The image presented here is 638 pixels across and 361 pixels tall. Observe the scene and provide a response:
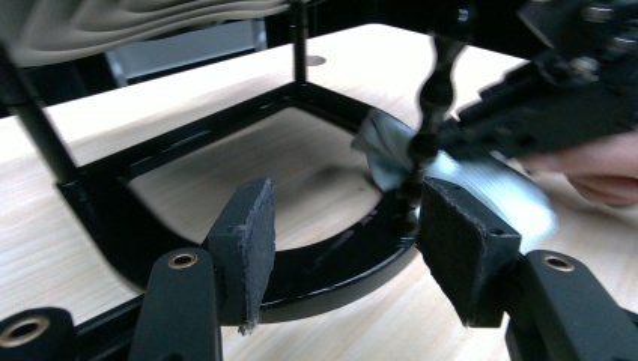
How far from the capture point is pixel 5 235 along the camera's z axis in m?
0.222

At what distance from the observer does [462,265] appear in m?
0.076

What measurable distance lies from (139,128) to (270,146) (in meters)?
0.141

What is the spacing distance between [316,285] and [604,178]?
19.5 cm

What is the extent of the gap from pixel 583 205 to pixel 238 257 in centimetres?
28.1

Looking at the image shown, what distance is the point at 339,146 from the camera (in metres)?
0.306

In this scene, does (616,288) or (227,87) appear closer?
(616,288)

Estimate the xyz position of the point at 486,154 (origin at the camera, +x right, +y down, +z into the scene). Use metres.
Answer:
(0.109, -0.017, 0.212)

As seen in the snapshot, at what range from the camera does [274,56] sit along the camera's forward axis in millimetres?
502

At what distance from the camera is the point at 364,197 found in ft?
0.830

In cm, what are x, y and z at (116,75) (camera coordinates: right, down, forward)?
(-89.1, -46.2, 142.6)

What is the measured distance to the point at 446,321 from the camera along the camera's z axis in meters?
0.177

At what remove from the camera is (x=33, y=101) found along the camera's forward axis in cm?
20.3

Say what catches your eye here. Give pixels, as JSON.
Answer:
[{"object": "curved base ring", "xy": [331, 263]}]

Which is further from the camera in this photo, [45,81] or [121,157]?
[45,81]

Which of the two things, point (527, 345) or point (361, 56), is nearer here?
point (527, 345)

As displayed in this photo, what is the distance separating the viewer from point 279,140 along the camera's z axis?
31.5 centimetres

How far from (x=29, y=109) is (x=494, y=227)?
0.857ft
